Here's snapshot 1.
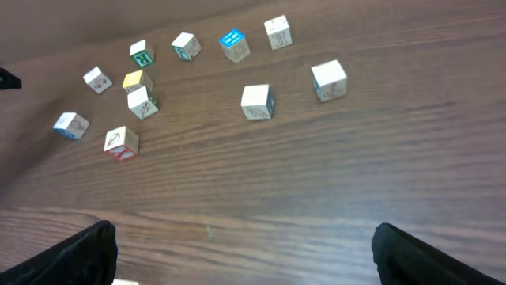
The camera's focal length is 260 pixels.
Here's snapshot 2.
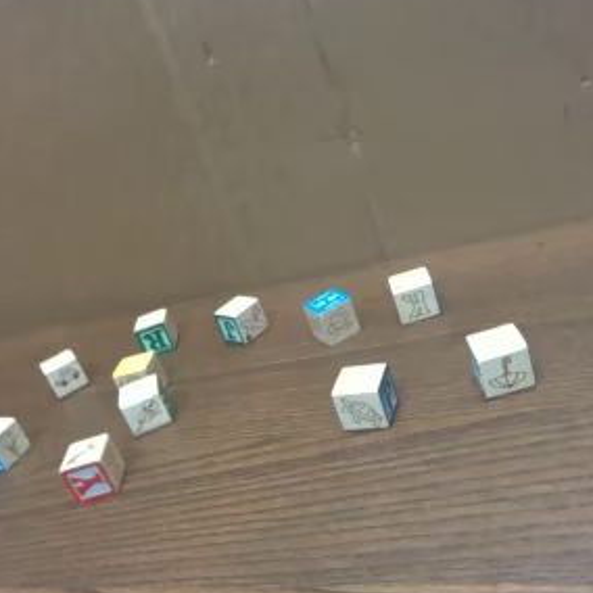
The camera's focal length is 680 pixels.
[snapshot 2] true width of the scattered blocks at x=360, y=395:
1.5 inches.
